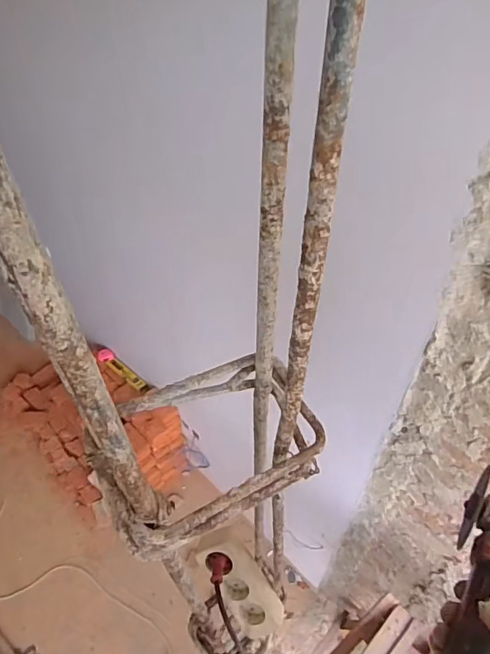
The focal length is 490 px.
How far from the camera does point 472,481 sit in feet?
3.749

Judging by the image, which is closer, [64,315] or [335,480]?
[64,315]

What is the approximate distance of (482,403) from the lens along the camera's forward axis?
0.992 meters

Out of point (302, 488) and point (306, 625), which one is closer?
point (302, 488)

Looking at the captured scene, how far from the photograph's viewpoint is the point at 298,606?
94.90 inches

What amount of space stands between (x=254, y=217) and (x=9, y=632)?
2.195 metres

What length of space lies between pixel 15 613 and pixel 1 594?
0.408 ft

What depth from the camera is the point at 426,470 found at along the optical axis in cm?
124.8

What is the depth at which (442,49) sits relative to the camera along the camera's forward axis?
27.22 inches

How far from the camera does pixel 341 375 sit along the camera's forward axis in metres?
1.732

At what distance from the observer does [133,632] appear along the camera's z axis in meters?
2.225

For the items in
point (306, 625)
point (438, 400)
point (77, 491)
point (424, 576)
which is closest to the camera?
point (438, 400)

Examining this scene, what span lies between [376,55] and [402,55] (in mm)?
43

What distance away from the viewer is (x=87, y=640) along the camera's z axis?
2185mm

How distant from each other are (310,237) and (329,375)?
5.162ft

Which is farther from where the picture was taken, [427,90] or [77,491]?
[77,491]

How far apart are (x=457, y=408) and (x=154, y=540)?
3.156ft

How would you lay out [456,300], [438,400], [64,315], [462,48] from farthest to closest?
[438,400] → [456,300] → [462,48] → [64,315]

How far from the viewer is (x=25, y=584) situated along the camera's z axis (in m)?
2.360

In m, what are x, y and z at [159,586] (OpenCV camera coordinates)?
(-0.428, 1.306, 2.355)

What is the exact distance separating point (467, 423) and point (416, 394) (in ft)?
0.400

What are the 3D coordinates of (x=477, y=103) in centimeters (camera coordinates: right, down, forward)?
(32.0, -30.4, 69.5)

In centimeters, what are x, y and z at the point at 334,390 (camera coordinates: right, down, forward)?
(32.7, 23.5, 176.9)
